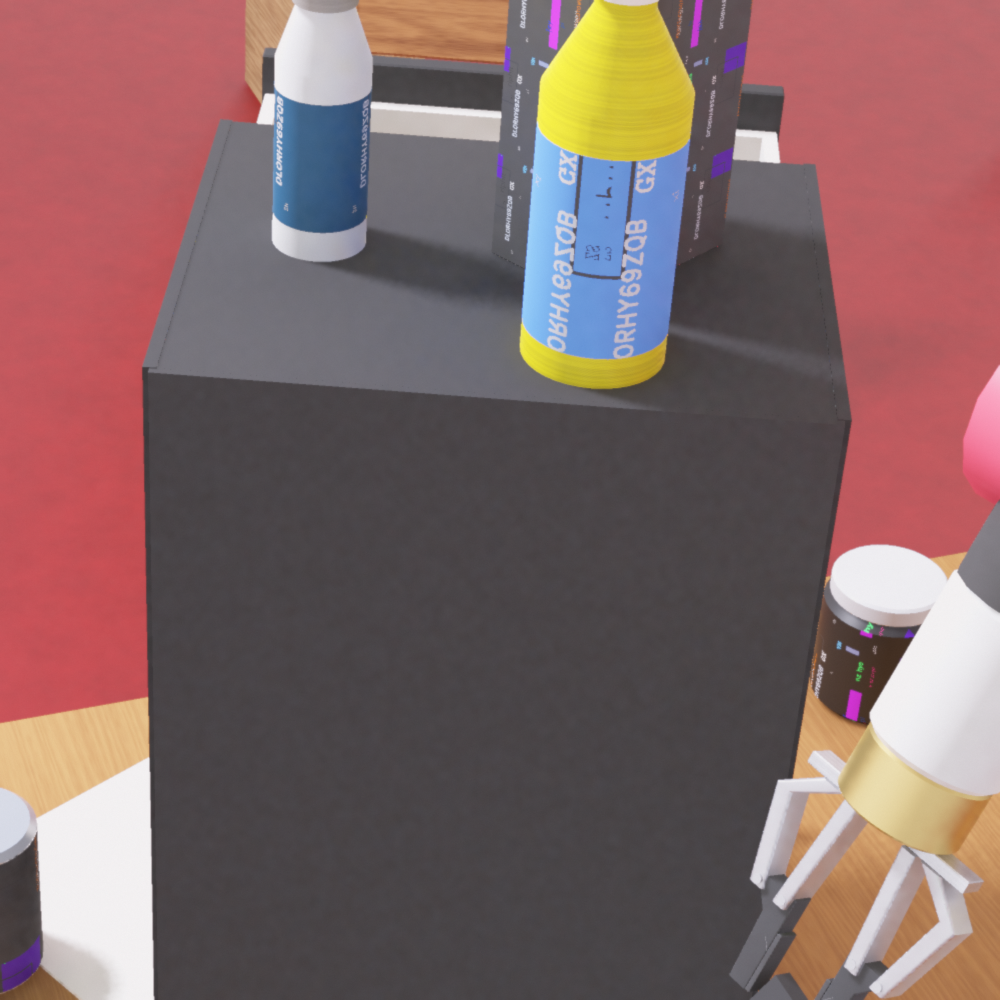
the jar at (869, 624) observed depth: 5.7 feet.
the surface at (78, 612) depth from viewpoint: 10.5 feet.
nearer item, the surface at (5, 938) vs the surface at (168, 259): The surface at (5, 938).
